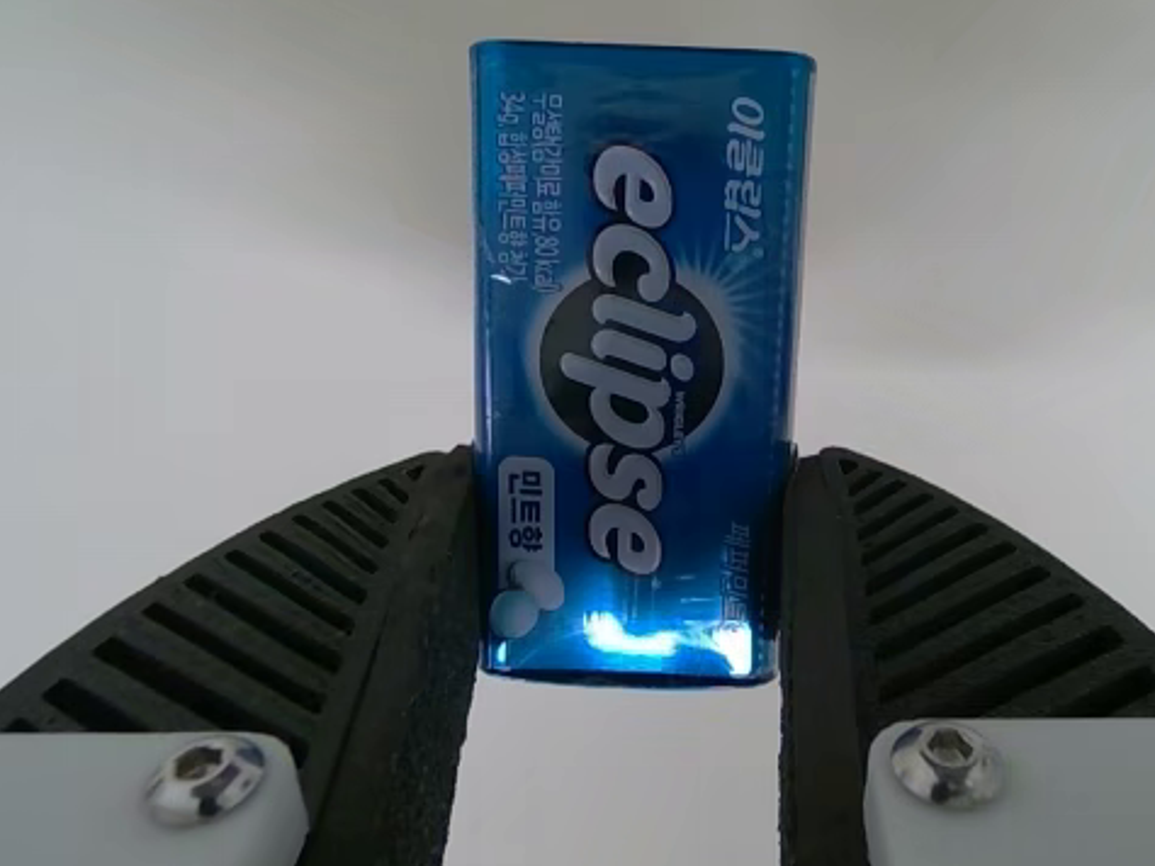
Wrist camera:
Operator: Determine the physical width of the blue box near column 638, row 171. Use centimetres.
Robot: 3.5 centimetres.
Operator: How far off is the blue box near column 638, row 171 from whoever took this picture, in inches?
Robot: 4.0 inches.
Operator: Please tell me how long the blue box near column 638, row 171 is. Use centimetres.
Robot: 7.1 centimetres.
